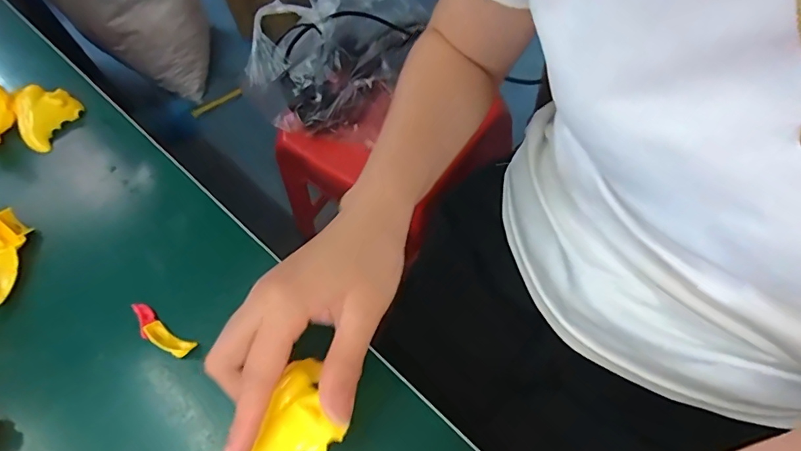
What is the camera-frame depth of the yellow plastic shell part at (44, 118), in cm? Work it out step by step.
Opposite edges: (66, 91), (23, 140)
Real size across the view ≈ 5.8 cm
Apparent size = sqrt((66 - 23)^2 + (140 - 91)^2) = 65 px
Focal length ≈ 480 px
Depth = focal length * real size / apparent size = 480 * 5.8 / 65 = 42.8 cm
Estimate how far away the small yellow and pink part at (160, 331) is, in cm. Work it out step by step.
Opposite edges: (131, 305), (191, 351)
Real size across the view ≈ 4.9 cm
Apparent size = sqrt((191 - 131)^2 + (351 - 305)^2) = 76 px
Depth = focal length * real size / apparent size = 480 * 4.9 / 76 = 30.9 cm
